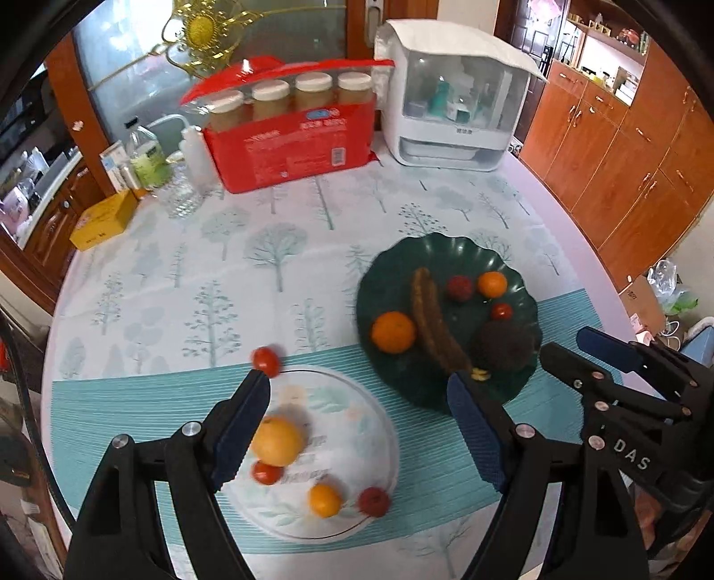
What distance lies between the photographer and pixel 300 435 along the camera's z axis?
9.39 inches

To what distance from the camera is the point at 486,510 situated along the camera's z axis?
21.4 centimetres

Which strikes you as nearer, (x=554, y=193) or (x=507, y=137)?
(x=507, y=137)

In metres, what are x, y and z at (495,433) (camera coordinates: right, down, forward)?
(0.044, 0.042, 0.072)

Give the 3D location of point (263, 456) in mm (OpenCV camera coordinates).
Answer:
(-85, 143, 216)

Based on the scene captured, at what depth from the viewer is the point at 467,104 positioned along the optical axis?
36.7 centimetres

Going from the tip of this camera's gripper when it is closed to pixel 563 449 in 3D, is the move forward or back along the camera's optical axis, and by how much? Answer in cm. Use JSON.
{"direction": "back", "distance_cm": 7.1}

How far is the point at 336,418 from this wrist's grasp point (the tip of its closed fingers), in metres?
0.168

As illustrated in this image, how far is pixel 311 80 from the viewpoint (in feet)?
1.002

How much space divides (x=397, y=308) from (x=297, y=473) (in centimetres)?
22.0

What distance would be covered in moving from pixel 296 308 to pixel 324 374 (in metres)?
0.091

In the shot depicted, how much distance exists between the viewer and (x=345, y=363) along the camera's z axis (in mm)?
303

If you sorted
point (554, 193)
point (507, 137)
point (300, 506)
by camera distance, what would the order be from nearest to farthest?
point (300, 506), point (507, 137), point (554, 193)

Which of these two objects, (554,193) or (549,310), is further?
(554,193)

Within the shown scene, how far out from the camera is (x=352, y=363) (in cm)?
30.2

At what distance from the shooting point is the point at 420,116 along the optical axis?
383 mm

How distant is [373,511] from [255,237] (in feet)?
1.275

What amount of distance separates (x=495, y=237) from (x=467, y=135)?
0.646 feet

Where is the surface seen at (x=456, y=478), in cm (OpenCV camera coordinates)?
(10.9, 19.0, 23.7)

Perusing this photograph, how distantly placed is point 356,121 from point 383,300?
0.300m

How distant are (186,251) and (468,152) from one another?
55.5 cm

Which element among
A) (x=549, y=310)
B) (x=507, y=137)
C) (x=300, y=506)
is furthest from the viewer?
(x=507, y=137)

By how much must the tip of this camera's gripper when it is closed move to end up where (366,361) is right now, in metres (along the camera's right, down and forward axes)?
(0.013, 0.032, 0.173)

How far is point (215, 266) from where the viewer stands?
365 millimetres

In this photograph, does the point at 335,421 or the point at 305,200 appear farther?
the point at 305,200

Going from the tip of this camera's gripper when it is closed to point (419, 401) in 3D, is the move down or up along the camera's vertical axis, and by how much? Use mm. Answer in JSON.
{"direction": "down", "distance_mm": 64}

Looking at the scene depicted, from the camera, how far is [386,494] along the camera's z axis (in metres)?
0.219
